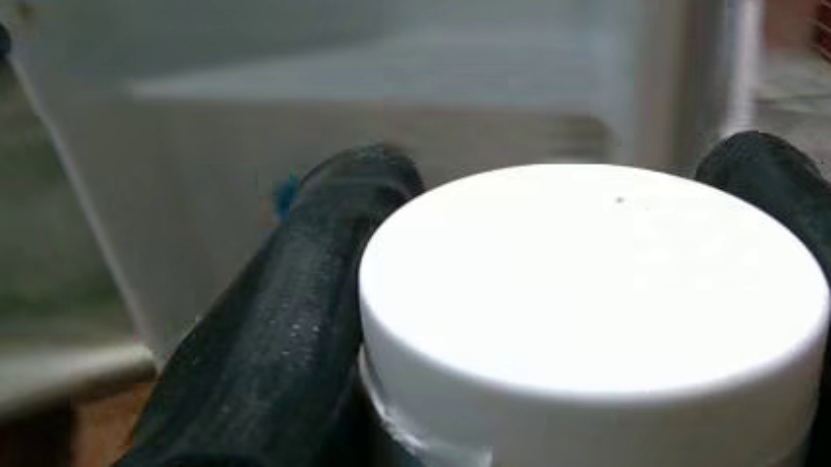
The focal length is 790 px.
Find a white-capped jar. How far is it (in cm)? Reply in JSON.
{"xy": [597, 337], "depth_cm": 5.8}
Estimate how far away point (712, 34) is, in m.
0.46
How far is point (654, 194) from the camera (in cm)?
7.5
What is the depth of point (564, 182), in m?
0.08
